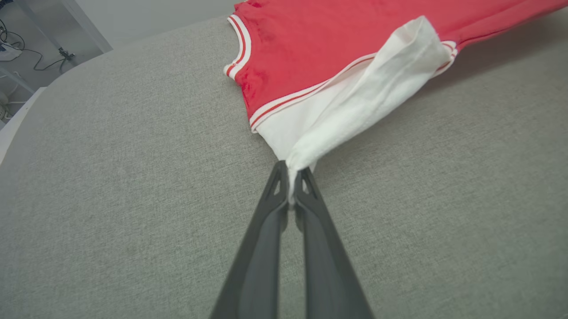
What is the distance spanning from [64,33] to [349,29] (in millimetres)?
1628

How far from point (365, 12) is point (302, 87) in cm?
14.7

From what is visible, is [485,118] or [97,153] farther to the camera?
[97,153]

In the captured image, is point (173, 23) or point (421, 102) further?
point (173, 23)

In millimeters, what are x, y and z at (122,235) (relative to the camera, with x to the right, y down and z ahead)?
(-118, 61, 155)

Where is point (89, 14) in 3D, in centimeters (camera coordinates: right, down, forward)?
(-42.2, -30.1, 44.6)

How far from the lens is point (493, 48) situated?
212 mm

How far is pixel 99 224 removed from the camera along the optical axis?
0.160m

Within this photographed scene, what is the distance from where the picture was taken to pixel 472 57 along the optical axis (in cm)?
20.7

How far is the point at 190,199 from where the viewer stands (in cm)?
16.3

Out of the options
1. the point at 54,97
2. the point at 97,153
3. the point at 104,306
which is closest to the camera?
the point at 104,306

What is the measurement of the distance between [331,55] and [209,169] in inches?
6.44

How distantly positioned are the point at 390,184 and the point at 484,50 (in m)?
0.191

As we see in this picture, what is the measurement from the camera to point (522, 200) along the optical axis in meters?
0.143

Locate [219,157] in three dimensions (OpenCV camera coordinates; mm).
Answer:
(-52, 4, 178)

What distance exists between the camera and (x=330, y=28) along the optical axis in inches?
9.58

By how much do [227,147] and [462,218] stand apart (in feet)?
0.587

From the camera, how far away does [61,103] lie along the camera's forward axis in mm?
253

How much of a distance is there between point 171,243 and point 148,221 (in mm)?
26

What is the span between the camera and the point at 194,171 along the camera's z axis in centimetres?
17.4

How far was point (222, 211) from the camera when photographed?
0.512 ft

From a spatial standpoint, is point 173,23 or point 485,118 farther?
point 173,23

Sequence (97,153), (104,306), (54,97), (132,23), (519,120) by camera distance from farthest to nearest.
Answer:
(132,23)
(54,97)
(97,153)
(519,120)
(104,306)
